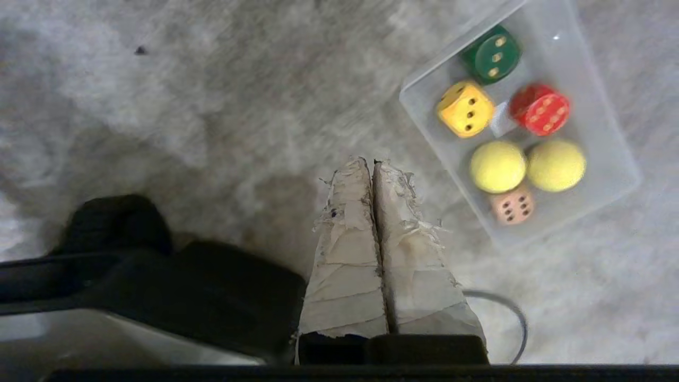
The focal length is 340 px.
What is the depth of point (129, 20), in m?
0.390
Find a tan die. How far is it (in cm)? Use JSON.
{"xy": [511, 206], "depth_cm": 43.8}
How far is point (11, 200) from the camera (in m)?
0.494
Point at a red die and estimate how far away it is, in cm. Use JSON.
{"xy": [540, 109], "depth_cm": 38.5}
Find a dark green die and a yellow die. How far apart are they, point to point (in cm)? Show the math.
Dark green die: at (490, 54), depth ≈ 35.5 cm
Yellow die: at (465, 108), depth ≈ 37.8 cm
Offset in the image plane ≈ 5.4 cm
Depth offset = 37.8 - 35.5 = 2.3 cm
Distance = √(offset in the image plane² + depth offset²) = √(5.4² + 2.3²) = 5.9 cm
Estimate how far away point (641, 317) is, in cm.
59.1
